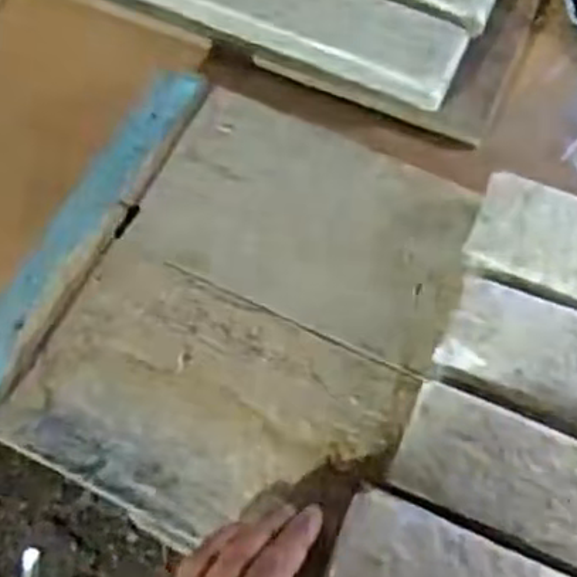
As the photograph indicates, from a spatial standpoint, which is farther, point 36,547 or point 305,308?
point 36,547

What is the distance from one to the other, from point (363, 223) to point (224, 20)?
0.673 ft

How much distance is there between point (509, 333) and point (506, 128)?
0.723 feet

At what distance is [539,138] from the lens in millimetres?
680

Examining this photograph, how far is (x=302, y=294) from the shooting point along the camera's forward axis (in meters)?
0.590

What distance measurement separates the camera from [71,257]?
0.592 meters

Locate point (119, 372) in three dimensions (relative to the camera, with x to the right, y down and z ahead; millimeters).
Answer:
(-106, 52, 576)

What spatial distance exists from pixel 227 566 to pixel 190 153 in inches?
11.33

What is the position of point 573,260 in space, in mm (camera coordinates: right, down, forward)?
(186, -18, 560)

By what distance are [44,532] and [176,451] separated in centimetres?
91.9

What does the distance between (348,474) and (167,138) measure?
26.9cm

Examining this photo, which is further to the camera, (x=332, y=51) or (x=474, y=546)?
(x=332, y=51)

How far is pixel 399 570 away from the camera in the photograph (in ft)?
1.591

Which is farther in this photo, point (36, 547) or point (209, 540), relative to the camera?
point (36, 547)

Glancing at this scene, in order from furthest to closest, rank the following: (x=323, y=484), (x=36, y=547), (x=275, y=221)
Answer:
1. (x=36, y=547)
2. (x=275, y=221)
3. (x=323, y=484)

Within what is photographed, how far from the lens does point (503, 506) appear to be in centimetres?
49.6

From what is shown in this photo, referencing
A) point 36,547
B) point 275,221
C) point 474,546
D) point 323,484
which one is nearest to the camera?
point 474,546

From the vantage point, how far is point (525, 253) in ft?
1.849

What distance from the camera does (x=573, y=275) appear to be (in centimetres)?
55.8

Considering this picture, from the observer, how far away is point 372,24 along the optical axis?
0.654 metres

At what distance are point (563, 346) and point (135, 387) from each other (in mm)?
268

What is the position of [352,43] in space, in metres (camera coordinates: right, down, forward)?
(0.048, -0.188, 0.657)

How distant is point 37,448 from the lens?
0.559m
